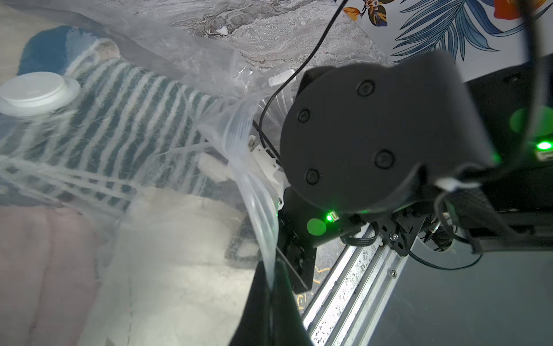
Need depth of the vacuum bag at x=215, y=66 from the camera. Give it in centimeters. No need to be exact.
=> 33 centimeters
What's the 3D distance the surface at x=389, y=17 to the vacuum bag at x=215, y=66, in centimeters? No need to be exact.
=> 44 centimeters
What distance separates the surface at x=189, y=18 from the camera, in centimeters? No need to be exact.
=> 34 centimeters
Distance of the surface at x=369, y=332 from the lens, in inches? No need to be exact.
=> 11 inches
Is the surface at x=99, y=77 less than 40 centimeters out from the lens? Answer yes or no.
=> Yes
